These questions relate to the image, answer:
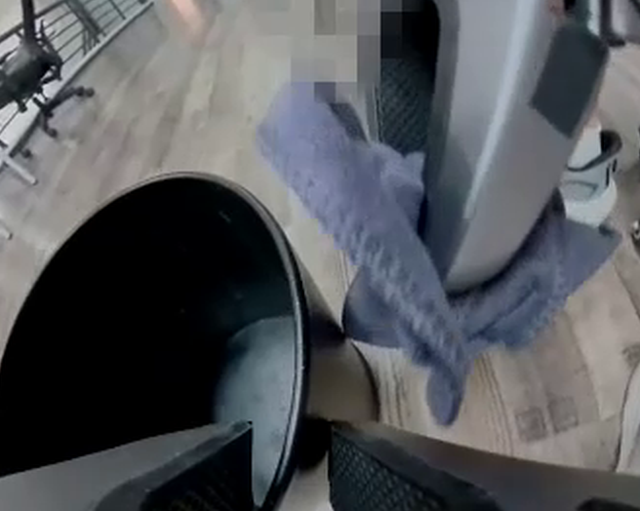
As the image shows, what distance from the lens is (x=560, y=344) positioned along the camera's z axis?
0.26m

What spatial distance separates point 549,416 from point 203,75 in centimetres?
121.0

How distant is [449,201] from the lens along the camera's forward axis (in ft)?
0.30

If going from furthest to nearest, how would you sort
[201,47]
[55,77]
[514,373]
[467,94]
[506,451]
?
[55,77], [201,47], [514,373], [506,451], [467,94]

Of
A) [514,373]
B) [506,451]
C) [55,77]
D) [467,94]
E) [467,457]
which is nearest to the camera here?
[467,457]

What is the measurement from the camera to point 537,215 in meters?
0.09

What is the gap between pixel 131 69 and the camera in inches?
54.08

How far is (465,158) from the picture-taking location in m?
0.08

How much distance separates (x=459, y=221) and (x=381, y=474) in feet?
0.24

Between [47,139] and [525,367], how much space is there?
239.6 centimetres

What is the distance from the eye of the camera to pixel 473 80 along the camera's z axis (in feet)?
0.24

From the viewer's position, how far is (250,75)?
0.78 meters

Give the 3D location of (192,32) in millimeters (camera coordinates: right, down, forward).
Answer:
(-680, -1277, 1364)

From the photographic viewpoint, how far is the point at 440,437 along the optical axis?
0.25 meters

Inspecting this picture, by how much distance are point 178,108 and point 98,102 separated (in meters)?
0.96

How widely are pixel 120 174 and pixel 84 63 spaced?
3.24 metres

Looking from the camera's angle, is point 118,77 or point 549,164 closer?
point 549,164

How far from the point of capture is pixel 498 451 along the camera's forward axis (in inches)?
8.95

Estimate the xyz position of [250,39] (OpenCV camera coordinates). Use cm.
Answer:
(-23.9, -81.1, 95.9)

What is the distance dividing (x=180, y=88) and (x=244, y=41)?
0.30m

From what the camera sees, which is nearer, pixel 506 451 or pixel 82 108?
pixel 506 451

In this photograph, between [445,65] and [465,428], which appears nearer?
[445,65]

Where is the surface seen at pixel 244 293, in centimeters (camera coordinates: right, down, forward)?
(-5.2, 2.6, 19.6)
